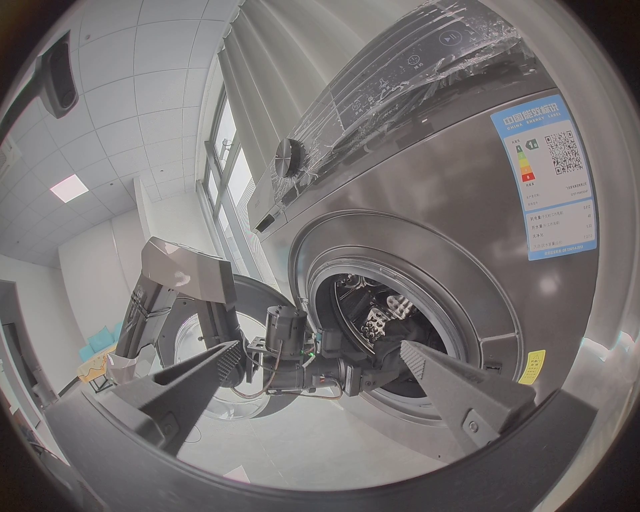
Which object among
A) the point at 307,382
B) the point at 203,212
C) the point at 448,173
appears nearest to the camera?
the point at 448,173

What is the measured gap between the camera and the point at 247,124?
951 mm

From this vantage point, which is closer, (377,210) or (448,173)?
(448,173)

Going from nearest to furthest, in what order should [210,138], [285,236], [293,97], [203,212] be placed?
[285,236] → [293,97] → [210,138] → [203,212]

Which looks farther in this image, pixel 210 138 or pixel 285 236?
pixel 210 138

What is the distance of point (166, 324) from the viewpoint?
33.4 cm

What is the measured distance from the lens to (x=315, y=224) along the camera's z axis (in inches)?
10.18

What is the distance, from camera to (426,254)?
0.492 ft

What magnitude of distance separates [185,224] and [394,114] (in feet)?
13.637

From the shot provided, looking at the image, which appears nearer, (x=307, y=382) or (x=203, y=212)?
(x=307, y=382)

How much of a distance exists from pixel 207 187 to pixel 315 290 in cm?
401.8

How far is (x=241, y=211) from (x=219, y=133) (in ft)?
3.963

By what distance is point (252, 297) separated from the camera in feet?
1.265

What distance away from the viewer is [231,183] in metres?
2.281

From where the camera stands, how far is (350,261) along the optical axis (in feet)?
0.769

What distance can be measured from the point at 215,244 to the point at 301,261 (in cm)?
378.5

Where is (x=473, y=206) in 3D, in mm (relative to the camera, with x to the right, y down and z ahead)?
(117, -37, 101)

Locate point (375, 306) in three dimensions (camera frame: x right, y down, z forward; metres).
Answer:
(0.208, 0.193, 0.615)

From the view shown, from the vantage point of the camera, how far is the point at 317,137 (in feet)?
0.598

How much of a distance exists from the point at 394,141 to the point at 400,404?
436 mm

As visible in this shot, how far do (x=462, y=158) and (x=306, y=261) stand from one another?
0.279 m

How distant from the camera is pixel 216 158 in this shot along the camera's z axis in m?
2.254

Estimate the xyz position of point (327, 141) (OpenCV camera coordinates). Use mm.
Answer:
(8, -128, 172)
